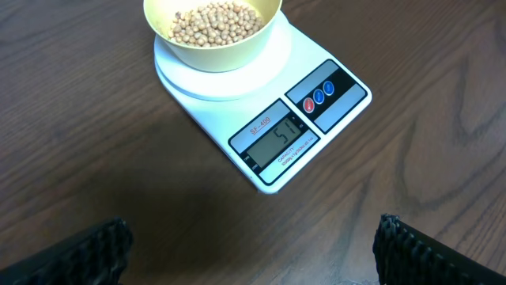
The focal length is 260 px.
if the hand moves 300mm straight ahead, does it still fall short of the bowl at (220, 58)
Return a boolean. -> False
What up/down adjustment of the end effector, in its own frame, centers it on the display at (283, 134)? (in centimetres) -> Shift 2.4cm down.
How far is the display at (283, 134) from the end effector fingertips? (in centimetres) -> 14.9cm from the fingertips.
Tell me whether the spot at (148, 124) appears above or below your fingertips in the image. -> In the image, the spot at (148, 124) is above the fingertips.
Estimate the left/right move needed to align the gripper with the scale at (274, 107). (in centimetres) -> For the scale at (274, 107): 1.9cm right.
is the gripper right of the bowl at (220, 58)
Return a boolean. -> True
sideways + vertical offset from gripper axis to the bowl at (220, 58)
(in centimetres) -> Move the gripper 2.8cm left and 4.1cm up.
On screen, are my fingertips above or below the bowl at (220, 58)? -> The fingertips appear below the bowl at (220, 58) in the picture.
